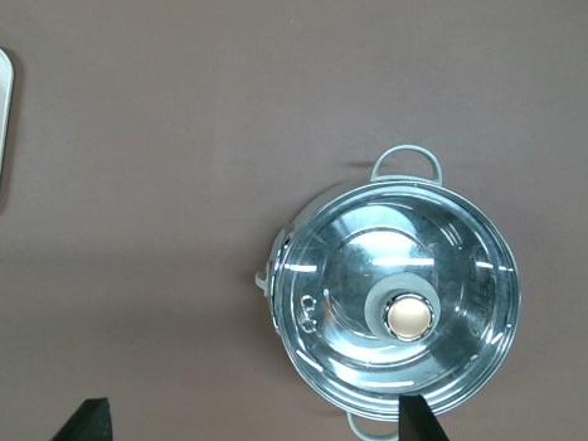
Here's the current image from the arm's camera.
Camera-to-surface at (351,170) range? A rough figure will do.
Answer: 60 cm
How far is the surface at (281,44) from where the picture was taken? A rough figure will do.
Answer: 59 cm
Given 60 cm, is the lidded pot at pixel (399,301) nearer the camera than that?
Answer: yes
